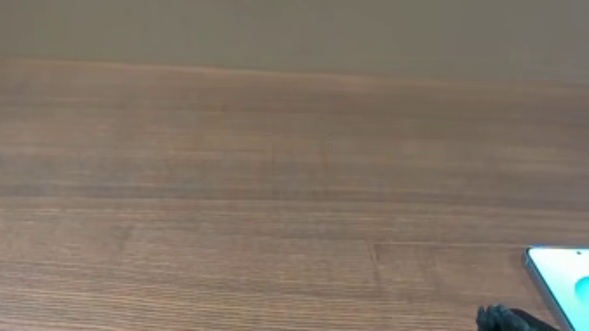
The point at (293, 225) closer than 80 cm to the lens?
Yep
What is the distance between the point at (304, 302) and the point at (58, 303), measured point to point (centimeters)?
Best guess: 14.5 cm.
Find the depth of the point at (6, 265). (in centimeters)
Estimated at 34.3 cm.
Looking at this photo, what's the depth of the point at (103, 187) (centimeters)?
Roughly 42.1 cm.
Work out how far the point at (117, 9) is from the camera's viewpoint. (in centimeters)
Around 58.8 cm.
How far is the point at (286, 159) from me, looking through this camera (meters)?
It's roughly 0.478 m from the lens.
